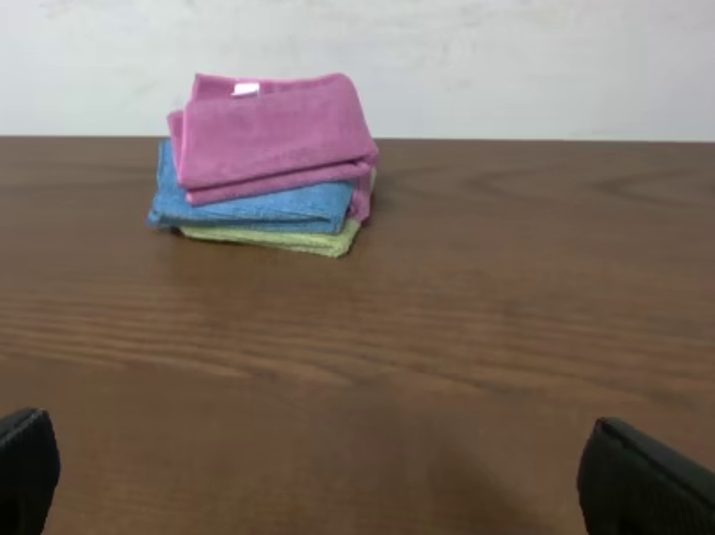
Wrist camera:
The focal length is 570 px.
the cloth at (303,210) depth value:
41 centimetres
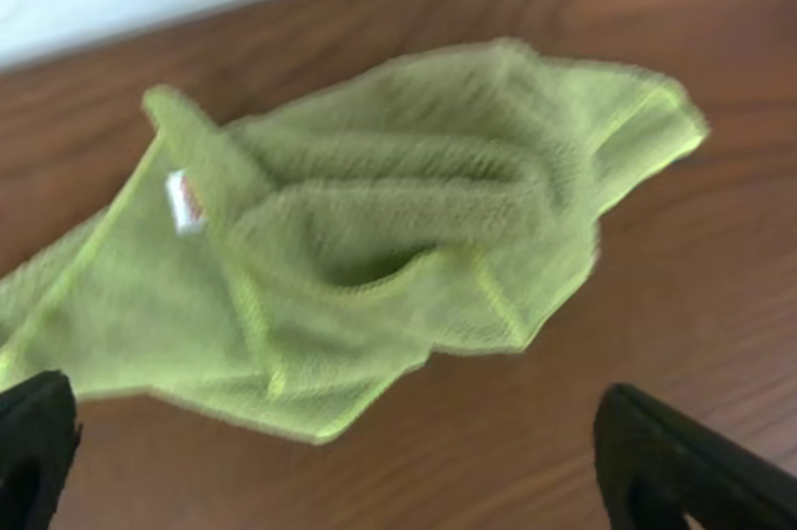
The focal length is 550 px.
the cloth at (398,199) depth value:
18 centimetres
